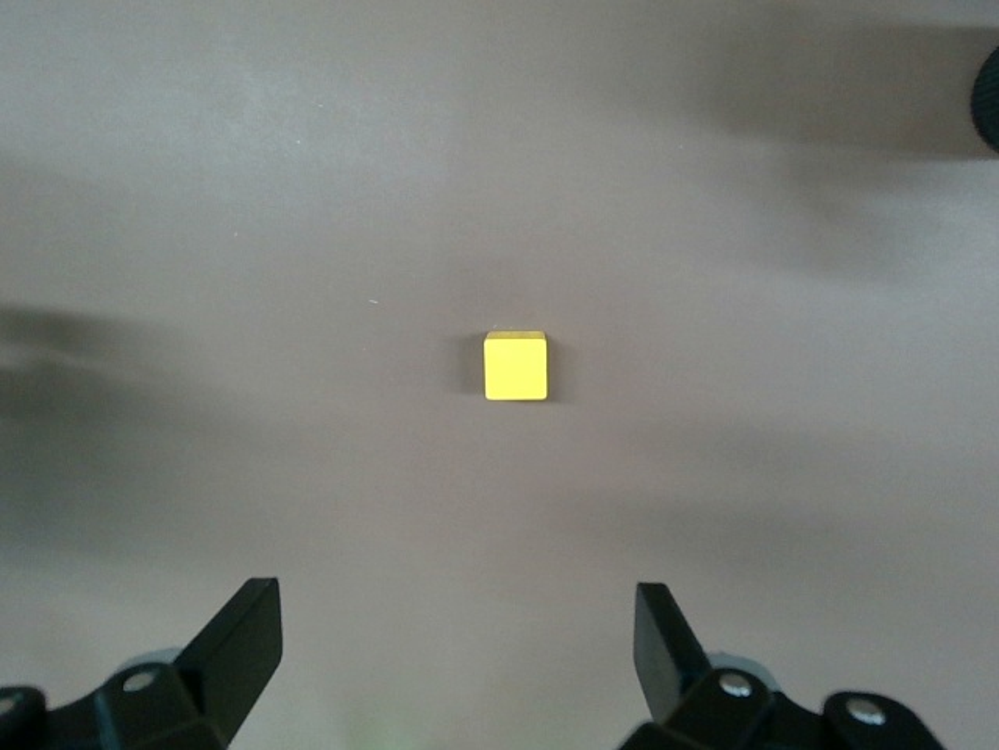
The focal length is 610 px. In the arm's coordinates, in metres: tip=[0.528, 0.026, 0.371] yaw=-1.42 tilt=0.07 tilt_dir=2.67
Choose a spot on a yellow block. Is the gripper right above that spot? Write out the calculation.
Yellow block: pixel (515, 352)
Going straight down, the gripper lands at: (503, 379)
Offset right in the picture: about 0.010 m
Offset up in the picture: about 0.022 m
Picture right, in the arm's axes = (cos(yaw), sin(yaw)) = (cos(-1.42), sin(-1.42)) = (0.150, -0.989)
Picture up, in the arm's axes = (-sin(yaw), cos(yaw)) = (0.989, 0.150)
Move = offset right * picture right + offset up * picture up = 0.010 * (0.150, -0.989) + 0.022 * (0.989, 0.150) = (0.023, -0.007) m
Goal = tip + move = (0.528, 0.026) + (0.023, -0.007) = (0.551, 0.019) m
Length of the move = sqrt(0.023^2 + (-0.007)^2) = 0.024 m
Lined up (within 0.02 m)? 0.024 >= 0.02, so no
